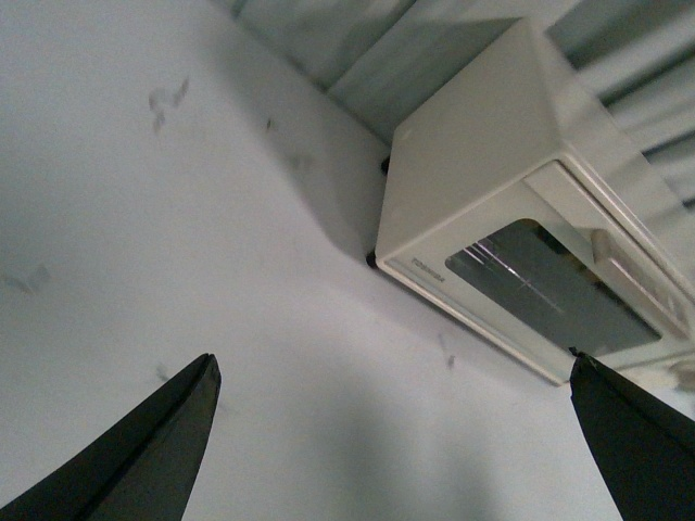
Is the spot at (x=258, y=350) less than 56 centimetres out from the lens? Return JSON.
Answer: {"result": true}
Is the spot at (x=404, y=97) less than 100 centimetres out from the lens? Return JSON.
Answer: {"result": true}
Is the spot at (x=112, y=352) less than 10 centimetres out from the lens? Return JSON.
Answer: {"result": false}
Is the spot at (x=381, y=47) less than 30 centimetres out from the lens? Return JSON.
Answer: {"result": false}
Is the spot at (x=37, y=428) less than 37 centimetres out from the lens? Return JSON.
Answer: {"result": true}
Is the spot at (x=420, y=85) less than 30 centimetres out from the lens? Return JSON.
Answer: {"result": false}
